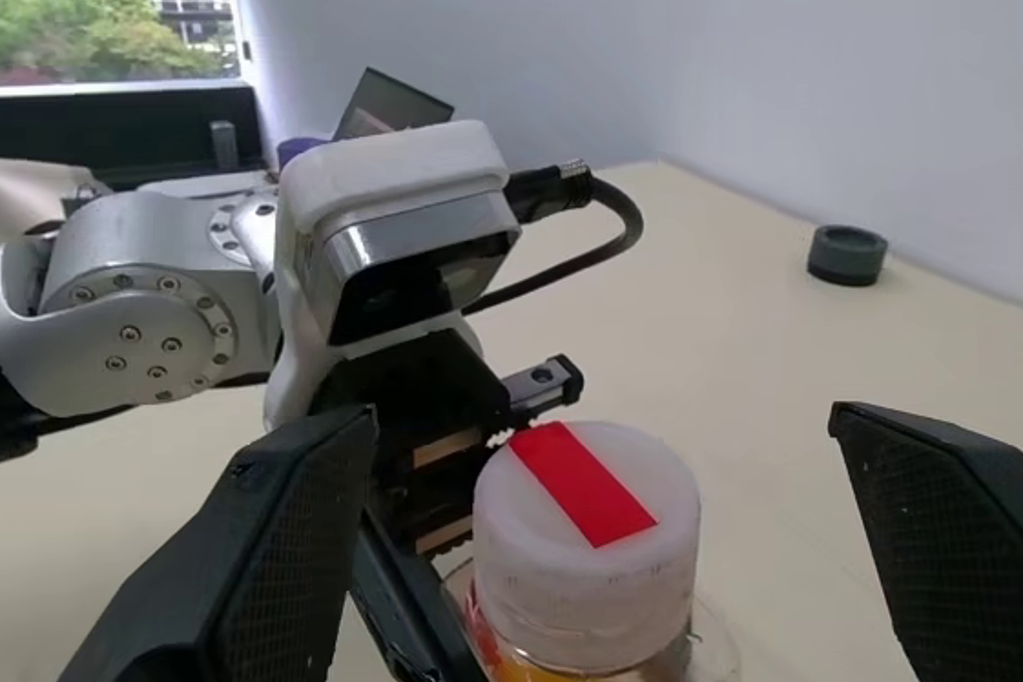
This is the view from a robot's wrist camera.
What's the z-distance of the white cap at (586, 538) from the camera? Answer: 0.115 m.
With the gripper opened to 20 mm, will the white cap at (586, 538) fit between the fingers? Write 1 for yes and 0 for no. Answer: 0
